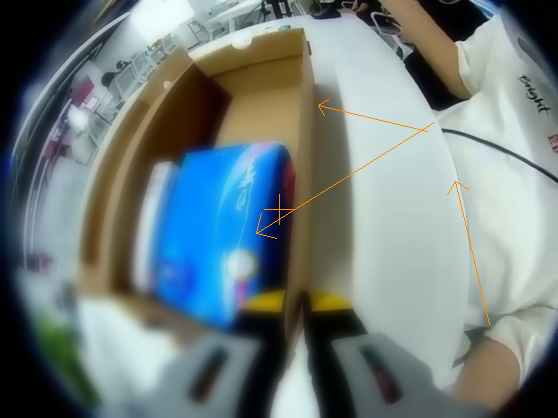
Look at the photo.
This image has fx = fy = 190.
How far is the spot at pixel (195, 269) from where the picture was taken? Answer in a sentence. Looking through the camera, the spot at pixel (195, 269) is about 10.6 cm away.
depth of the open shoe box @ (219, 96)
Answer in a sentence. Looking through the camera, the open shoe box @ (219, 96) is about 21.8 cm away.
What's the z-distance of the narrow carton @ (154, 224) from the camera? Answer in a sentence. Measured from the camera, the narrow carton @ (154, 224) is 12.1 cm away.
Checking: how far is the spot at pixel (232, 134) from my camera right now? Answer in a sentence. The spot at pixel (232, 134) sits 20.7 cm from the camera.
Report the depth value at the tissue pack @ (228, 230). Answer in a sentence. The depth of the tissue pack @ (228, 230) is 10.8 cm.
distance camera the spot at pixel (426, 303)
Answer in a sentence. From the look of it, the spot at pixel (426, 303) is 11.6 cm from the camera.
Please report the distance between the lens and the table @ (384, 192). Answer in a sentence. The camera sees the table @ (384, 192) at a depth of 15.2 cm.
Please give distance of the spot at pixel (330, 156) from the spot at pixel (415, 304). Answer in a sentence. The spot at pixel (415, 304) lies at a distance from the spot at pixel (330, 156) of about 16.2 cm.
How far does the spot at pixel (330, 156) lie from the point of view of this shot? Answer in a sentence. The spot at pixel (330, 156) sits 17.4 cm from the camera.
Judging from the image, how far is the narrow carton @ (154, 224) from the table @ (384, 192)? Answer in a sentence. The straight-line distance between the narrow carton @ (154, 224) and the table @ (384, 192) is 20.1 cm.
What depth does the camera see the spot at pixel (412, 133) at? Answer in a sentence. Seen from the camera, the spot at pixel (412, 133) lies at a depth of 16.1 cm.
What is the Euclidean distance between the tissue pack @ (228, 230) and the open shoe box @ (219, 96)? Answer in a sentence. Between the tissue pack @ (228, 230) and the open shoe box @ (219, 96), the distance is 22.3 cm.
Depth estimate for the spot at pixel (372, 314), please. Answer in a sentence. Relative to the camera, the spot at pixel (372, 314) sits at a depth of 12.6 cm.
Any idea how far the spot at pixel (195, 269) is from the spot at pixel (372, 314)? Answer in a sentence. Measured point to point, the spot at pixel (195, 269) and the spot at pixel (372, 314) are 14.1 cm apart.
